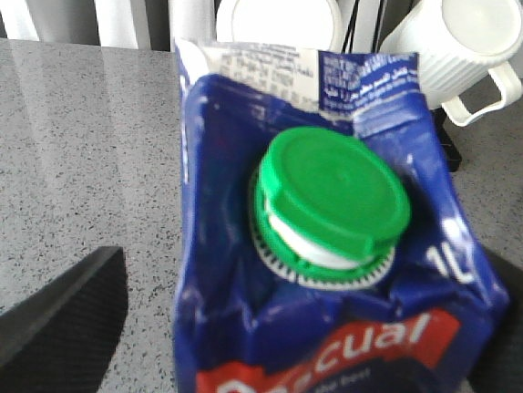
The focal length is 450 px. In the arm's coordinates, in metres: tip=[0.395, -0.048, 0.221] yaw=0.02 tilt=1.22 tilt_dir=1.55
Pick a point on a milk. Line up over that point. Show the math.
Milk: at (328, 257)
Spot straight below the gripper: (289, 283)
Error right in the image ≈ 0.002 m
Error up in the image ≈ -0.017 m (measured parallel to the ground, though from here the point appears above the landing spot)
Image right, in the arm's axes = (cos(yaw), sin(yaw)) = (cos(0.02), sin(0.02)) = (1.000, 0.020)
Image up, in the arm's axes = (-sin(yaw), cos(yaw)) = (-0.020, 1.000)
Move = error right × image right + error up × image up = 0.002 × (1.000, 0.020) + (-0.017) × (-0.020, 1.000) = (0.002, -0.017) m
Target = tip + move = (0.395, -0.048) + (0.002, -0.017) = (0.397, -0.065) m
Distance to move = √(0.002² + (-0.017)²) = 0.017 m
Already lined up (within 0.02 m)? 0.017 < 0.02, so yes
